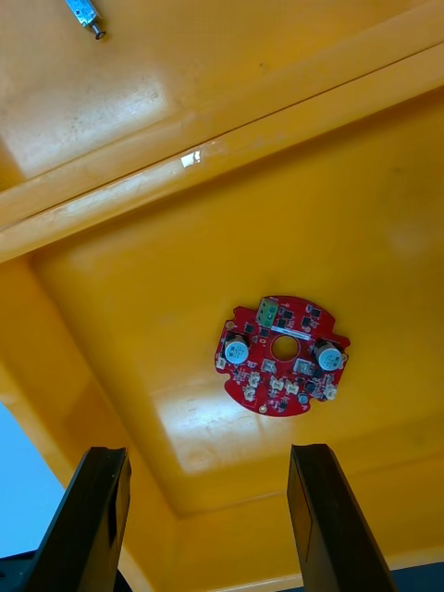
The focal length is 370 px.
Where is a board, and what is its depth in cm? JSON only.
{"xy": [282, 357], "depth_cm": 26.0}
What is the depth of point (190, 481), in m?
0.317
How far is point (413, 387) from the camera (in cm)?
27.0
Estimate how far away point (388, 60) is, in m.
0.145
